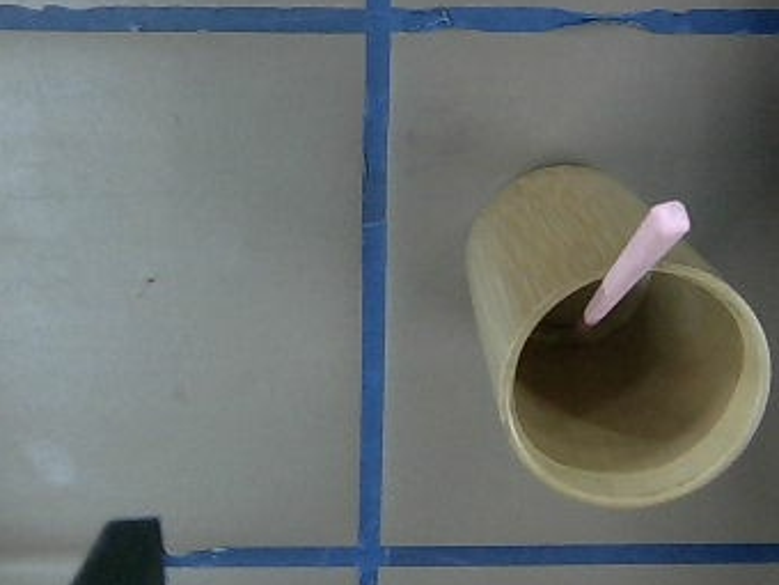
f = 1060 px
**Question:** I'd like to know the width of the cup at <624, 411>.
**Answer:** 8.0 centimeters

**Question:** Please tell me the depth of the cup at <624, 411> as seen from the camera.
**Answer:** 37.9 centimeters

